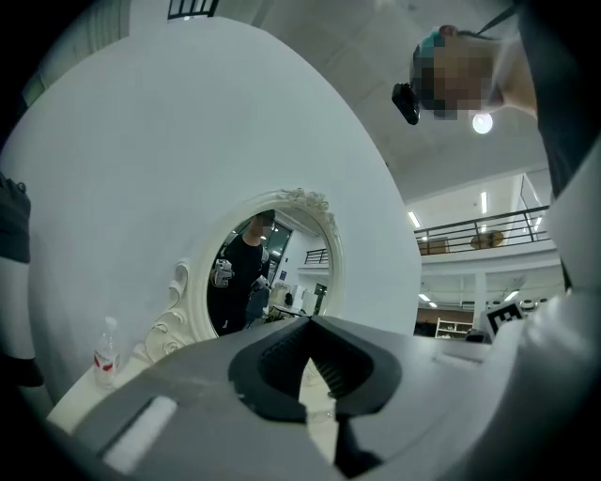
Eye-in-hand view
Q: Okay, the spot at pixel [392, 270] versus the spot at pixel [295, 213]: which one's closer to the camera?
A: the spot at pixel [295, 213]
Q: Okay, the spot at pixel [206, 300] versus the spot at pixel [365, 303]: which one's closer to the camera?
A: the spot at pixel [206, 300]
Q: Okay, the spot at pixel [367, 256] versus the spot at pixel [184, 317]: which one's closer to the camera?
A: the spot at pixel [184, 317]
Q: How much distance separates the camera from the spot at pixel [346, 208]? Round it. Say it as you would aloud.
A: twenty-eight inches
